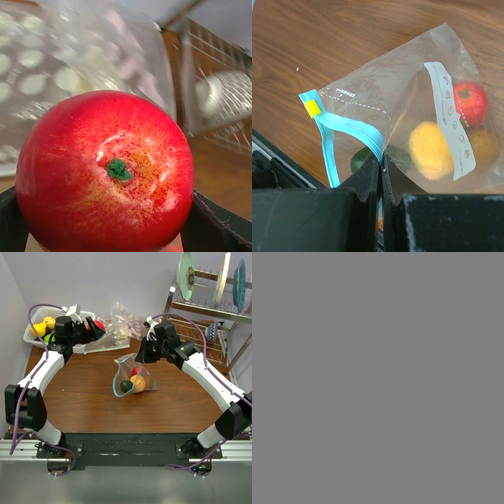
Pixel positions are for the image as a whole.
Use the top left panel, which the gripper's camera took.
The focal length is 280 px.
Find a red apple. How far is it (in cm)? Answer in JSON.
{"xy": [106, 177], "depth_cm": 9.3}
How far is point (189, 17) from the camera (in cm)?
56.9
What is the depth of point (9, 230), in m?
0.111
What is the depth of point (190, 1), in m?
0.528
